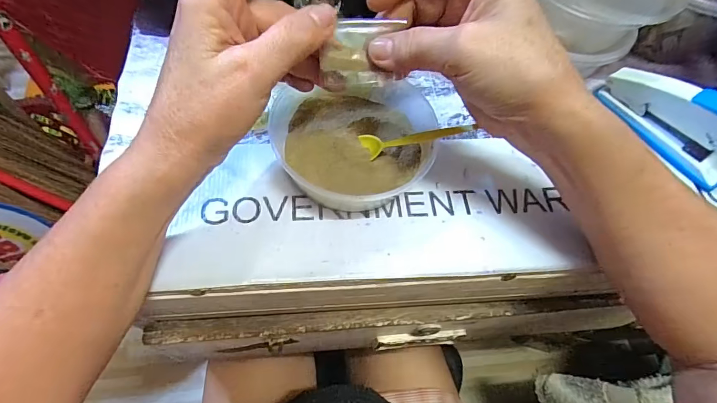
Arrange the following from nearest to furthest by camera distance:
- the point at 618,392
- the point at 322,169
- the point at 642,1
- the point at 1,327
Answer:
the point at 1,327 < the point at 322,169 < the point at 642,1 < the point at 618,392

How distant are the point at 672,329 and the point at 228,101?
289mm

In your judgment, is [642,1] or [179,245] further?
[642,1]

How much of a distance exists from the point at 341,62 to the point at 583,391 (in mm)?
658

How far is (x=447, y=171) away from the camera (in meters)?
0.293

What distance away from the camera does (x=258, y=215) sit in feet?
0.855

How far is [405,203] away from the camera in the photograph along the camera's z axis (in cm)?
27.9

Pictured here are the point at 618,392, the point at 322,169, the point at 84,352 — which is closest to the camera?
the point at 84,352

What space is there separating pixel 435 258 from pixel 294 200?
4.16 inches

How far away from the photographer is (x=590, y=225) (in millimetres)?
239

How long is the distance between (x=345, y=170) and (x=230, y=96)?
0.363 feet

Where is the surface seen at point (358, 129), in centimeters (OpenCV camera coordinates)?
(-0.1, -5.5, 28.7)

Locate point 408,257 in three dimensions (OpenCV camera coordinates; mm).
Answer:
(33, 38, 261)

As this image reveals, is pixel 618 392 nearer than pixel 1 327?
No

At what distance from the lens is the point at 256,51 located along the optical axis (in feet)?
0.580

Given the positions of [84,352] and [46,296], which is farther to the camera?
[84,352]

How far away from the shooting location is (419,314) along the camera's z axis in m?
0.335

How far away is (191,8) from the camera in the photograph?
172mm

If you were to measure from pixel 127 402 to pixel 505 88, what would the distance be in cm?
98.0

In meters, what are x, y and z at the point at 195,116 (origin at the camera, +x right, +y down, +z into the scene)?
(-0.077, -0.040, 0.176)

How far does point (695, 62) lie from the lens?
0.384 m

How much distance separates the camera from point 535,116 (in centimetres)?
20.1

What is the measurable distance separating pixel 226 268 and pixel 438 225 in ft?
0.486
